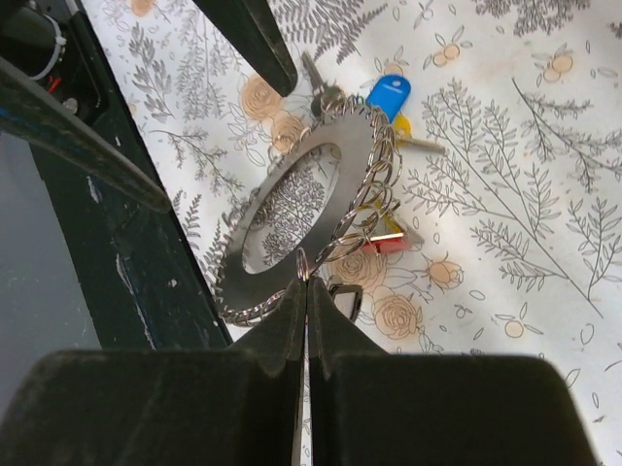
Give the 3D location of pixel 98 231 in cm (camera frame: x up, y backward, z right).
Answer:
(0.5, -34.7, -19.5)

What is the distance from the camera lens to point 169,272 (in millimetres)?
311

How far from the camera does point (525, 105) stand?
0.707ft

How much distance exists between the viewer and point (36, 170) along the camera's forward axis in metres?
0.396

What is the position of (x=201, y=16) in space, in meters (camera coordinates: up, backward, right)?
(0.186, -0.320, -0.093)

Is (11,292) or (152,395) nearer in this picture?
(152,395)

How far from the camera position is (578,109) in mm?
205

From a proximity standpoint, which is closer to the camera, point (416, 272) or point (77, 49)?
point (416, 272)

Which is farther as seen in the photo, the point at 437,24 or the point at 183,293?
the point at 183,293

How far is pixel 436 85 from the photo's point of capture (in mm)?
236

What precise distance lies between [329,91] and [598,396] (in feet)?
0.777

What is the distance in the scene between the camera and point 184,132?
12.43 inches

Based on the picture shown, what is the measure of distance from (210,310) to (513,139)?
0.235m

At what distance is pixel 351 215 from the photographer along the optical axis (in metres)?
0.159

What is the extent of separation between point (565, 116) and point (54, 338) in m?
0.443

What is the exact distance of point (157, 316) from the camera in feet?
1.021

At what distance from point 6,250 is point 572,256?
0.508 metres

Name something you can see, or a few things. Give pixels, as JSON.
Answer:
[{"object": "keyring", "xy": [326, 136]}]
